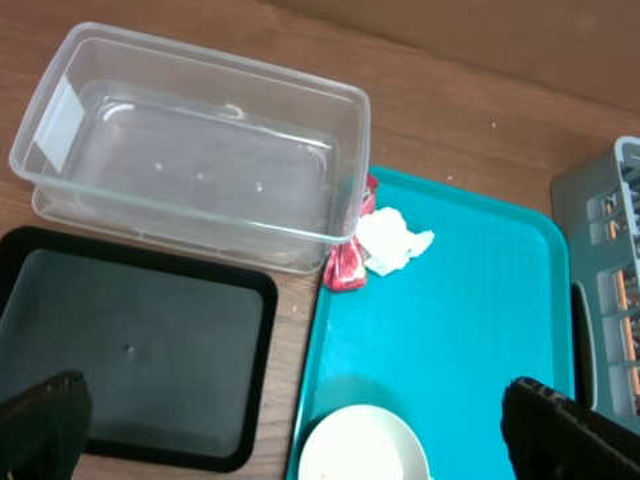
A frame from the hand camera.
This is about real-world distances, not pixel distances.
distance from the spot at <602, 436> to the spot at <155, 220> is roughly 17 in
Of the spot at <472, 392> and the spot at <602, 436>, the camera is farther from the spot at <472, 392>.
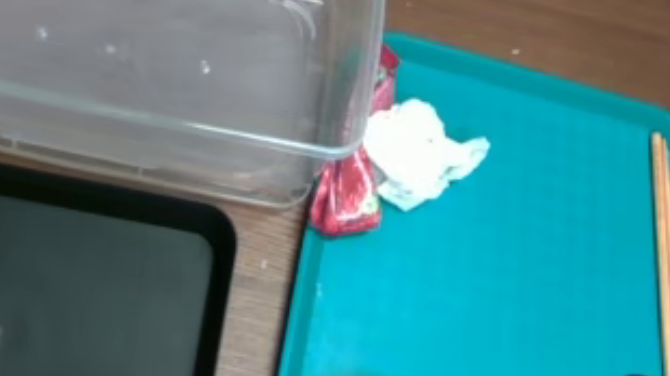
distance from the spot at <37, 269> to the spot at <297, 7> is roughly 11 in
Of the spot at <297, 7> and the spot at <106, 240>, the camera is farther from the spot at <297, 7>.
